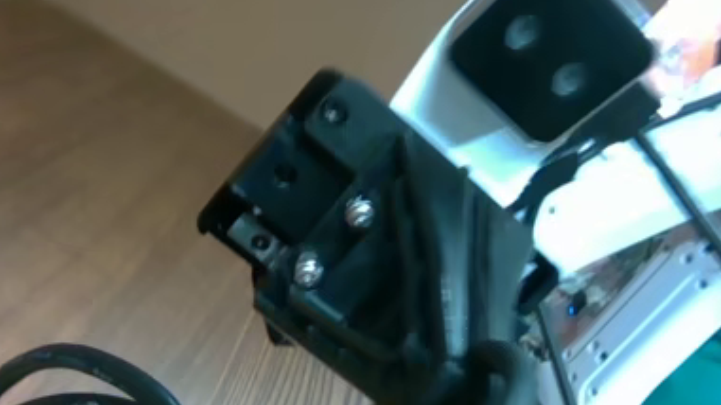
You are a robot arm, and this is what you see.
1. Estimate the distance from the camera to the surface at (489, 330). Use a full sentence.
The camera is separated from the surface at (489, 330) by 0.121 m.
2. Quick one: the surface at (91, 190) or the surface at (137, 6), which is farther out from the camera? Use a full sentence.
Of the surface at (137, 6) and the surface at (91, 190), the one sitting further away is the surface at (137, 6).
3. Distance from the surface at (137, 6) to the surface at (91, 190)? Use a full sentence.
The direct distance between the surface at (91, 190) and the surface at (137, 6) works out to 0.419 m.
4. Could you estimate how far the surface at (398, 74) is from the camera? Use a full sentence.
The camera sees the surface at (398, 74) at a depth of 0.931 m.
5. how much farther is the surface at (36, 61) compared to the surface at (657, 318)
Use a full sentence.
The range offset of the surface at (36, 61) beyond the surface at (657, 318) is 0.363 m.
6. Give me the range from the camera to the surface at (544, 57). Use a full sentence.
The camera sees the surface at (544, 57) at a depth of 0.166 m.
